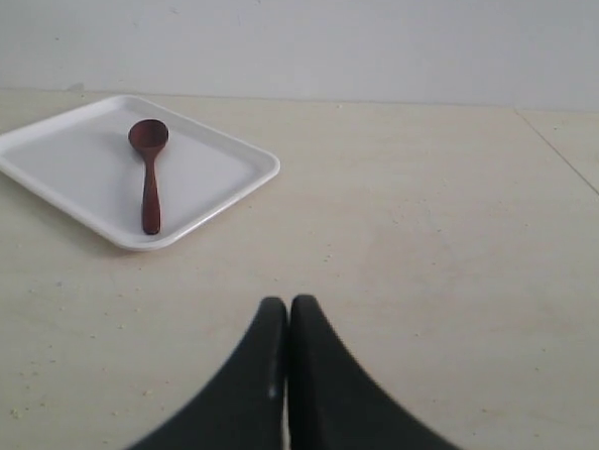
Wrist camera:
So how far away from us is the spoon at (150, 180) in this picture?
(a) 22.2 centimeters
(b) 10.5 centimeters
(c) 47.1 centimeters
c
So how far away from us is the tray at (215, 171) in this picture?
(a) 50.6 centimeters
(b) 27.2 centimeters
a
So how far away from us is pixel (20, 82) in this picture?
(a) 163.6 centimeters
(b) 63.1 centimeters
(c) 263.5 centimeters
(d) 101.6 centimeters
b
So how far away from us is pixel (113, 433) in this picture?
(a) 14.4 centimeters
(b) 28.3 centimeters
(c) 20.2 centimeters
b
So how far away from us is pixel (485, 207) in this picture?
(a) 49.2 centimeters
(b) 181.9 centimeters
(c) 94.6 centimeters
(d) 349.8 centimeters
a
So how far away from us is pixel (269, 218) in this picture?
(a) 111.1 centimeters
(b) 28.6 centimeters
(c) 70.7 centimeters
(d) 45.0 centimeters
d
